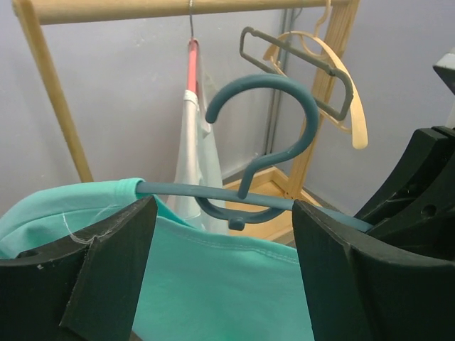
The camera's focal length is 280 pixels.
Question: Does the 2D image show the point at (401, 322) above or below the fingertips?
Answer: Below

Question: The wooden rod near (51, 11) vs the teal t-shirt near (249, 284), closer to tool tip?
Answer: The teal t-shirt

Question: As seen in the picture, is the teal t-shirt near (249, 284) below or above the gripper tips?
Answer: Below

